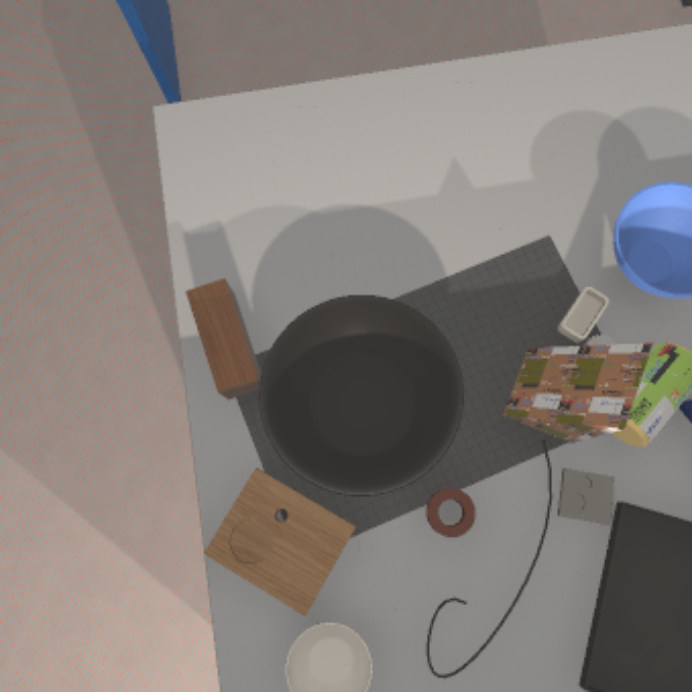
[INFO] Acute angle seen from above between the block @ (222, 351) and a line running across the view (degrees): 71
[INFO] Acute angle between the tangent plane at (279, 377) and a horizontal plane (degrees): 60
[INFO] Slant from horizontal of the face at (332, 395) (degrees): 0
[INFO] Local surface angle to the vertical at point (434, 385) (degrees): 38
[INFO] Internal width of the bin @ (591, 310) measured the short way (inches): 1.1
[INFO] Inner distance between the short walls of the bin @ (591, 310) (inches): 2.4
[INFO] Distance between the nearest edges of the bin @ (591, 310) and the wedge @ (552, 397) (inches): 1.2
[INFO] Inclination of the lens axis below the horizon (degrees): 74
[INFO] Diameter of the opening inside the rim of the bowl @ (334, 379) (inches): 9.2
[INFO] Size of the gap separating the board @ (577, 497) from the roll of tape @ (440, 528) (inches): 4.2
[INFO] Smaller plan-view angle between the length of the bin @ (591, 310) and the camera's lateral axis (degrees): 54
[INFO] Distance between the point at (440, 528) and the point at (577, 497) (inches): 7.0
